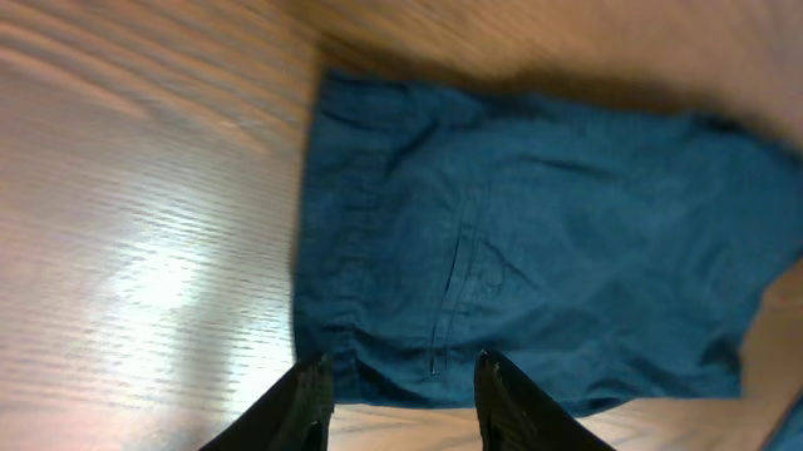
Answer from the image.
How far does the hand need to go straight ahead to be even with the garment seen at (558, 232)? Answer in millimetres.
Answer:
Roughly 206 mm
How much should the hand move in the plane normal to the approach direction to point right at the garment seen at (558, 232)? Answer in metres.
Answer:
Right by 0.118 m, then down by 0.068 m
